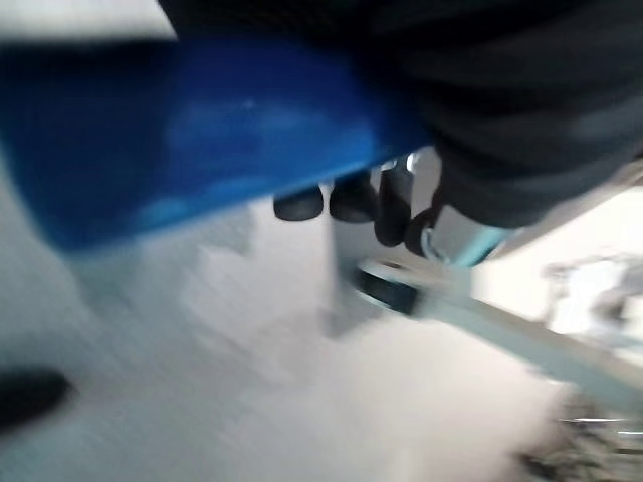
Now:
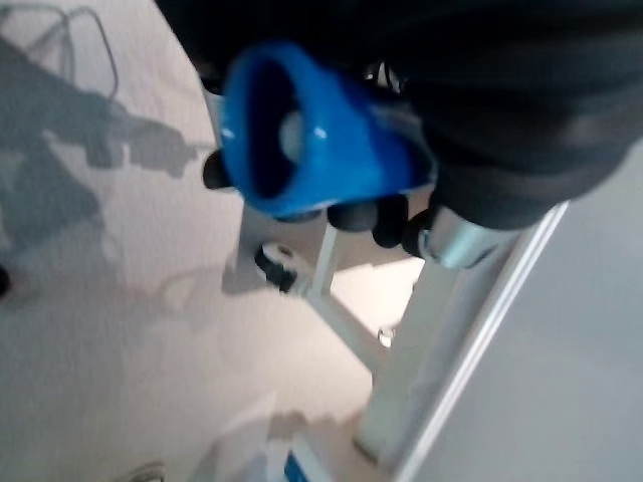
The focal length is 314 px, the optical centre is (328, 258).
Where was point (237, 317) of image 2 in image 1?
[352, 367]
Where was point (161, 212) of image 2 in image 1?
[230, 251]
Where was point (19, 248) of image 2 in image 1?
[74, 344]
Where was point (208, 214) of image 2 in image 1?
[286, 239]
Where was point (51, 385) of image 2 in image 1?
out of view
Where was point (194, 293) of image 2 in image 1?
[295, 348]
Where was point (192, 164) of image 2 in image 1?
hidden
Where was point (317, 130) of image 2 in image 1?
moved
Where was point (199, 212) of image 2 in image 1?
[275, 239]
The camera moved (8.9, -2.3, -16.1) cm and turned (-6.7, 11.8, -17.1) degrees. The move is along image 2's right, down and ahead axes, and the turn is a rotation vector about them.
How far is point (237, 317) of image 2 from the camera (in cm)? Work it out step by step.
Same point in image 1: (352, 367)
Lens distortion: small
Corrected for the turn = (352, 367) rotated by (6.7, -11.8, 17.1) degrees = (261, 322)
Disparity in x = 261 - 237 = 24 px
Pixels from centre = 261 - 328 = -67 px
Depth = (focal length * move right - pixels from centre * move ahead) / disparity = (314 * 8.9 - (-67) * (-16.1)) / 24 = (2794.6 - 1078.7) / 24 = 1715.9 / 24 = 71.5 cm
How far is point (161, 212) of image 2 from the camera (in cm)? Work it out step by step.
Same point in image 1: (230, 251)
Lens distortion: small
Corrected for the turn = (230, 251) rotated by (6.7, -11.8, 17.1) degrees = (165, 170)
Disparity in y = 170 - 212 = -42 px
Pixels from centre = 170 - 258 = -88 px
Depth = (focal length * move down - pixels from centre * move ahead) / disparity = (314 * (-2.3) - (-88) * (-16.1)) / (-42) = (-722.2 - 1416.8) / (-42) = -2139 / (-42) = 50.9 cm
